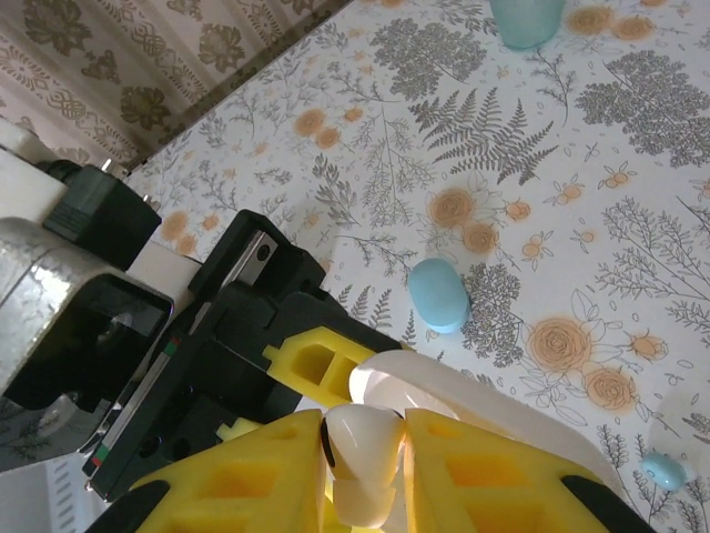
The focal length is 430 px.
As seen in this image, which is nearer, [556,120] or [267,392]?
[267,392]

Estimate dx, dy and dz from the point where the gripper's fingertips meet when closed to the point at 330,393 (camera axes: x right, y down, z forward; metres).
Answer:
(-0.009, 0.000, 0.026)

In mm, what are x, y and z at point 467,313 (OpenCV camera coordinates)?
(82, 36, 327)

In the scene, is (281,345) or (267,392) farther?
(267,392)

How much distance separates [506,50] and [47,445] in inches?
19.31

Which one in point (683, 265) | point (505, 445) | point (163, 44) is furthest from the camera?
point (163, 44)

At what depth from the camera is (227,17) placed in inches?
23.40

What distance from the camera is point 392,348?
12.3 cm

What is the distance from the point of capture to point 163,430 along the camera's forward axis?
12.4 cm

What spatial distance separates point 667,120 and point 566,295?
6.84 inches

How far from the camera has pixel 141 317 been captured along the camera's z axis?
0.096 m

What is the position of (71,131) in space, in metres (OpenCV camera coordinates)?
(-0.400, -0.187, 0.597)

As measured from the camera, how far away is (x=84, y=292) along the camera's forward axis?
75 millimetres

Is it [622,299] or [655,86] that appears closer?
[622,299]

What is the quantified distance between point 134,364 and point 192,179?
48.3cm

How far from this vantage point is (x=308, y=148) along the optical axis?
490 millimetres

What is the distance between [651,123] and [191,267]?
384mm

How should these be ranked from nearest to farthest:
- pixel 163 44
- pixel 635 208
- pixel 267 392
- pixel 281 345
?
pixel 281 345 → pixel 267 392 → pixel 635 208 → pixel 163 44

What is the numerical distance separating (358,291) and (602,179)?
8.76 inches

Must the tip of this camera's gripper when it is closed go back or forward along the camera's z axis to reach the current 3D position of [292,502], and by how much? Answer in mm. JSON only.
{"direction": "back", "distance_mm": 35}

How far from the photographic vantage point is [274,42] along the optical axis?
65.0 centimetres

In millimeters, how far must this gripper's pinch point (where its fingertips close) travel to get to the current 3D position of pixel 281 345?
41

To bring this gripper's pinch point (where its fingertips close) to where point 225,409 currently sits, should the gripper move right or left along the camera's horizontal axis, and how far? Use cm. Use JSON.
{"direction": "left", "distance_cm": 3.8}

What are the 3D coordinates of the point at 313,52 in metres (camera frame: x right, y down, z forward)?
(-0.058, -0.278, 0.562)

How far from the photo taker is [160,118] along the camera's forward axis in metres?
0.645

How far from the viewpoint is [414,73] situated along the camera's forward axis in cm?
47.9

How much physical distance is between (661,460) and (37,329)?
31.4 centimetres
